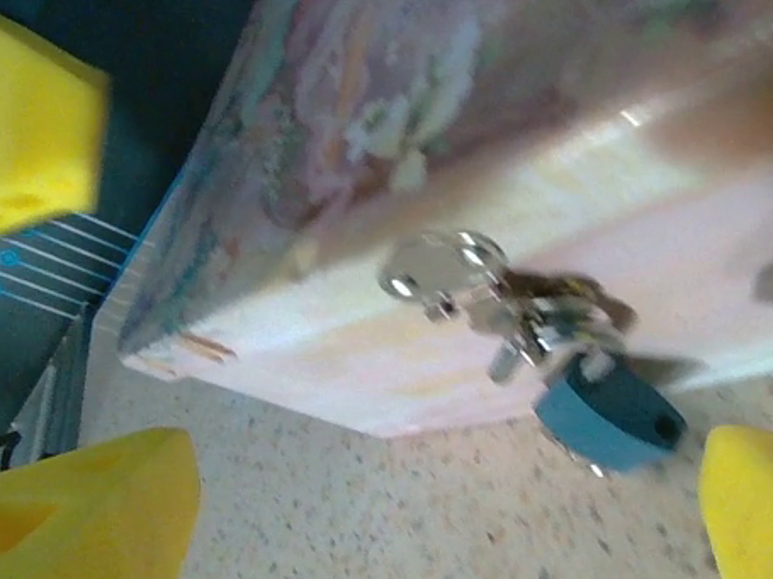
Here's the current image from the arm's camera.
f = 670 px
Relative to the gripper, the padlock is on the right.
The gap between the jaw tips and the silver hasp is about 1.0 inches.
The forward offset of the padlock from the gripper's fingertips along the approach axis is 1.0 inches.
